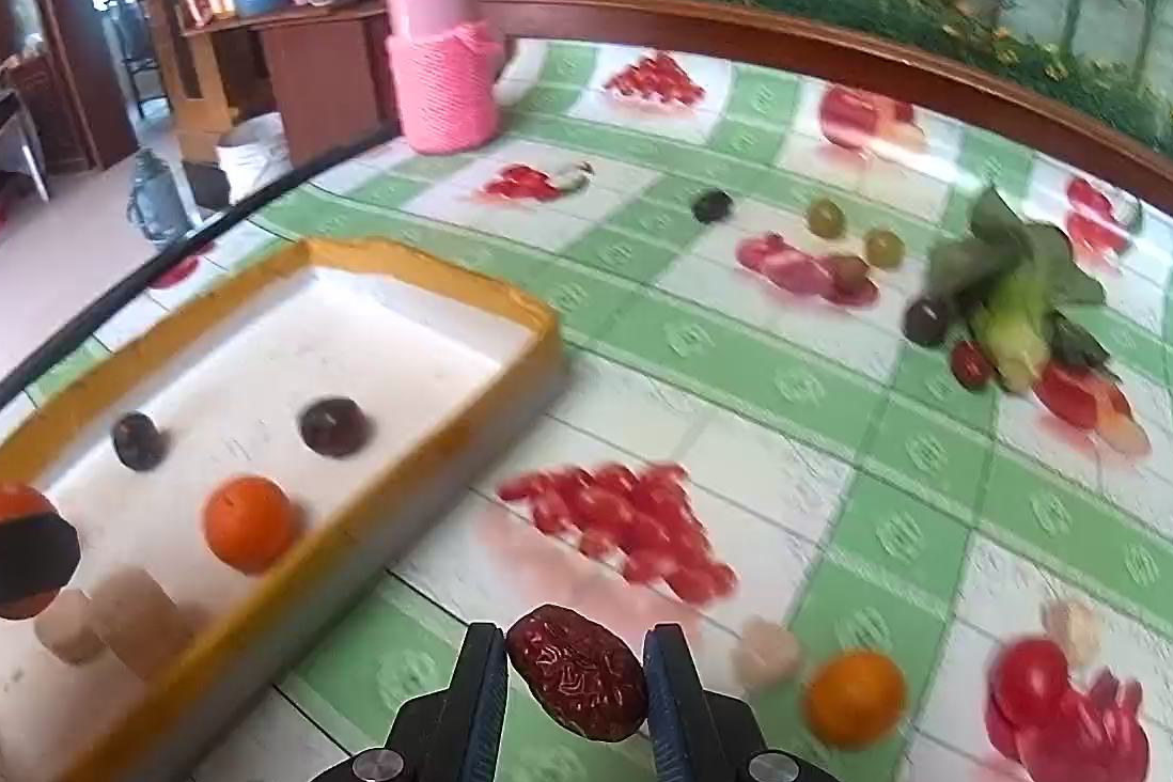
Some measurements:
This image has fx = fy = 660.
Ignore everything else; how wide is the red date (cm)? Use a full sentence.
=> A gripper closing on the red date needs an opening of about 1.9 cm.
In this image, which is closer: the pink jar or the tray? Use a full sentence.
=> Of the pink jar and the tray, nearest the camera position is the tray.
Camera-to-dark plum range (cm)? Use a full sentence.
=> The distance from the camera to the dark plum comes out to 37.3 cm.
Give the true size of the red date along its longest axis. (in cm) Use a full sentence.
=> The actual length of the red date is close to 3.0 cm.
Determine whether the red tomato or the leafy green vegetable is closer to the camera. Use a full sentence.
=> Between the red tomato and the leafy green vegetable, the one that comes first in depth is the red tomato.
